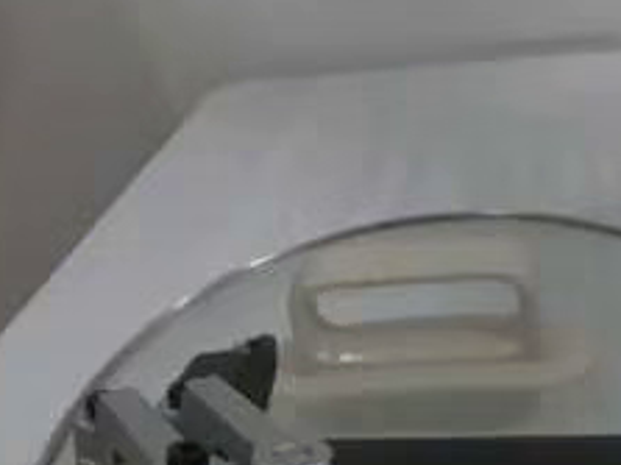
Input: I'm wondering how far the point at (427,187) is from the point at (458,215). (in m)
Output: 0.047 metres.
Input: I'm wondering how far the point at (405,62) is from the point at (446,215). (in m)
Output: 0.264 metres.
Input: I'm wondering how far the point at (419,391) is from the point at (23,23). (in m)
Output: 0.548 metres.
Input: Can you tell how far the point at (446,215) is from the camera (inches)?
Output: 18.0 inches.
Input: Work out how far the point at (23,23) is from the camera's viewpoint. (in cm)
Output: 74.3 centimetres.
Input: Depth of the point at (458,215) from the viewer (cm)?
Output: 45.7 centimetres.
